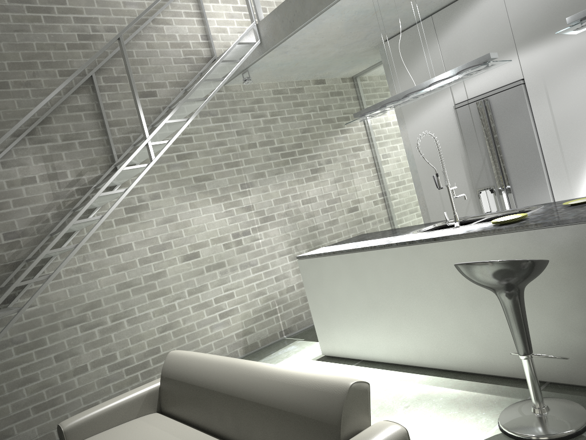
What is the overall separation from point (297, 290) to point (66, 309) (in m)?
2.58

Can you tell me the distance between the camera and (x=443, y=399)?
3.22 metres

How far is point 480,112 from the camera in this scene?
16.4ft

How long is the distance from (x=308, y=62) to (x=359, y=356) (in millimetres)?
3359

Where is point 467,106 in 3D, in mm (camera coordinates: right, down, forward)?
(1754, -1143, 5108)

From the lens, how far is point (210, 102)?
18.8 feet

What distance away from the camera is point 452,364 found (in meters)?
3.59

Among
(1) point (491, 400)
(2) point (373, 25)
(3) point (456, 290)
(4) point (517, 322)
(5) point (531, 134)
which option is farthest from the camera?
(2) point (373, 25)

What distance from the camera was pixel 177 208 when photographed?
5300mm

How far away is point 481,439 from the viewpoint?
265 centimetres

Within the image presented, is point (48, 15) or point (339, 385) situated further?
point (48, 15)

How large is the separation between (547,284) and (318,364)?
2.27 m

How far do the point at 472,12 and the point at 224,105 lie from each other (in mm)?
2774

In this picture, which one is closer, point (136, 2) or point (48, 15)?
point (48, 15)

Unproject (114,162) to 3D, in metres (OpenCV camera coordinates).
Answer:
(-1.75, -0.56, 4.95)

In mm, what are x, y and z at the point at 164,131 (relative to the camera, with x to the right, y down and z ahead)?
(-1197, -824, 4727)

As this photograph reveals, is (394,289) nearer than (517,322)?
No

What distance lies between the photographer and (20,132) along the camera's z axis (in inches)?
178

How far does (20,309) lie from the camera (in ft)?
11.7

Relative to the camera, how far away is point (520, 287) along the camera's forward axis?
2.55 m

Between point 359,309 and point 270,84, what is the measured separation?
326cm

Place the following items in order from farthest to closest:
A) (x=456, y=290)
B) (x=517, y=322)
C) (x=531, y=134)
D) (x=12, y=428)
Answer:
(x=531, y=134) → (x=12, y=428) → (x=456, y=290) → (x=517, y=322)

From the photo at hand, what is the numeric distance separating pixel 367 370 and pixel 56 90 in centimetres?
327
